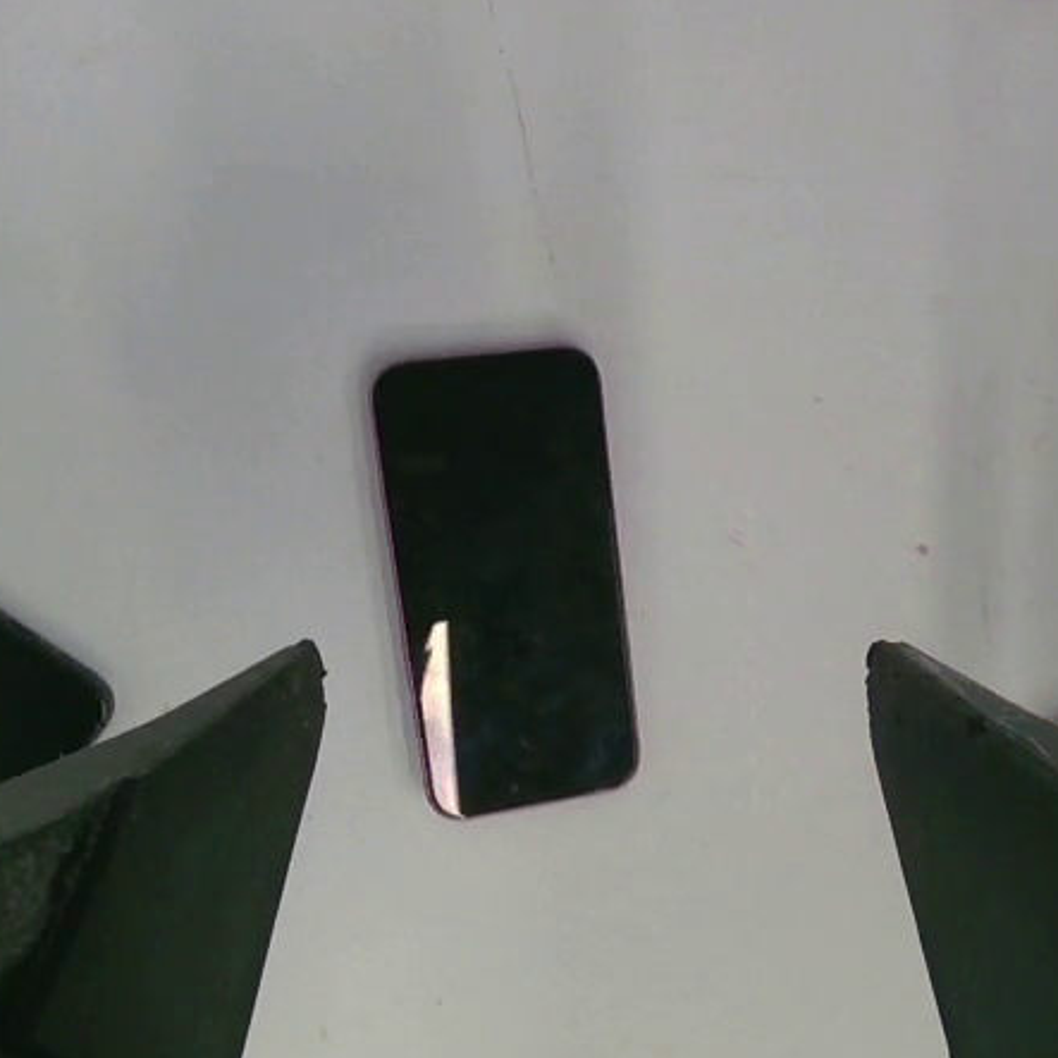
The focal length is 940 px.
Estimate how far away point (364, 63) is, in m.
0.268
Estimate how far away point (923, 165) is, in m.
0.308
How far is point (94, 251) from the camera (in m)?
0.261
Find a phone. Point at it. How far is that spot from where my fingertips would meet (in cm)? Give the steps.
Where the fingertips would meet: pixel (591, 665), depth ~ 14.9 cm
Phone: pixel (490, 440), depth ~ 28.9 cm
Ahead = object depth - fingertip depth = 28.9 - 14.9 = 14.0 cm
Right of the fingertips ~ -3.3 cm
Down from the fingertips ~ -5.3 cm
Straight-line distance = sqrt(ahead**2 + right**2 + down**2) = sqrt(14.0**2 + (-3.3)**2 + (-5.3)**2) = 15.3 cm
